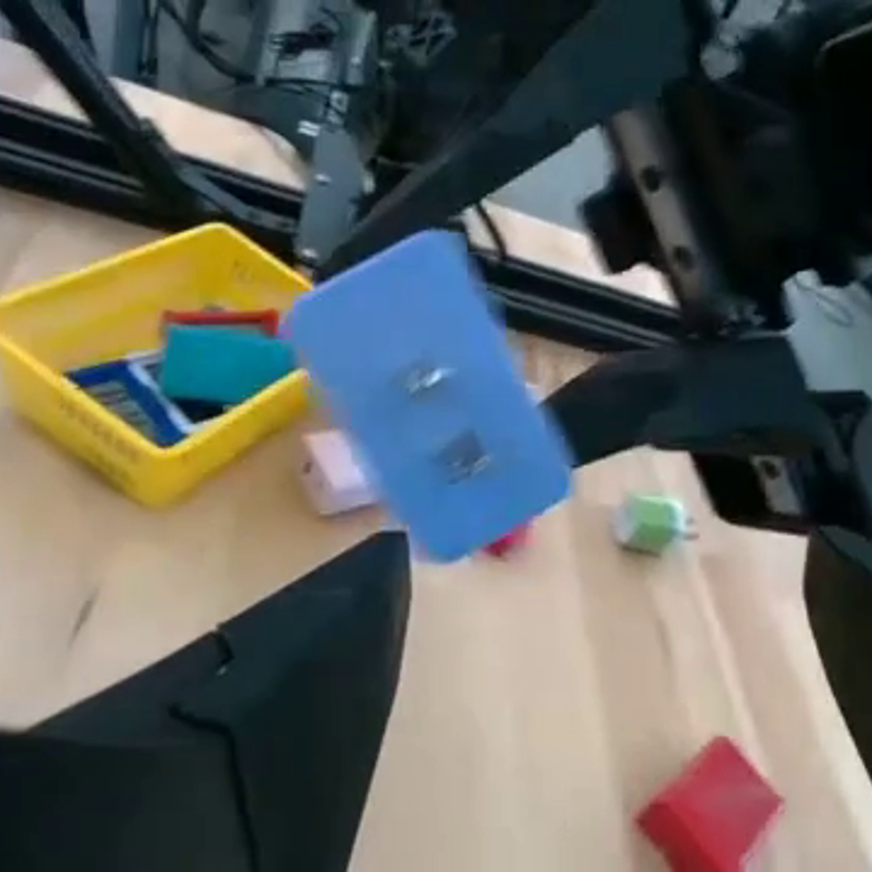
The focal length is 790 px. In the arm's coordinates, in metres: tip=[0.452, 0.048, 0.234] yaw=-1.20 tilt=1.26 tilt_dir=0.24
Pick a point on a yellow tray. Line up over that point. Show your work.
Yellow tray: pixel (73, 323)
Spot straight below the gripper: below the image
Error right in the image ≈ -0.175 m
Error up in the image ≈ 0.253 m
Image right, in the arm's axes = (cos(yaw), sin(yaw)) = (cos(-1.20), sin(-1.20)) = (0.362, -0.932)
Image up, in the arm's axes = (-sin(yaw), cos(yaw)) = (0.932, 0.362)
Move = error right · image right + error up · image up = -0.175 · (0.362, -0.932) + 0.253 · (0.932, 0.362) = (0.172, 0.255) m
New position = tip + move = (0.452, 0.048) + (0.172, 0.255) = (0.624, 0.303) m
Length of the move = √(0.172² + 0.255²) = 0.308 m
Already lined up (within 0.02 m)? 0.308 ≥ 0.02, so no
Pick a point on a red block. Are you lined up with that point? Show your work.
Red block: pixel (708, 815)
Spot straight below the gripper: below the image
Error right in the image ≈ 0.160 m
Error up in the image ≈ 0.087 m
Image right, in the arm's axes = (cos(yaw), sin(yaw)) = (cos(-1.20), sin(-1.20)) = (0.362, -0.932)
Image up, in the arm's axes = (-sin(yaw), cos(yaw)) = (0.932, 0.362)
Move = error right · image right + error up · image up = 0.160 · (0.362, -0.932) + 0.087 · (0.932, 0.362) = (0.139, -0.118) m
New position = tip + move = (0.452, 0.048) + (0.139, -0.118) = (0.591, -0.070) m
Length of the move = √(0.139² + (-0.118)²) = 0.182 m
Lined up (within 0.02 m)? 0.182 ≥ 0.02, so no
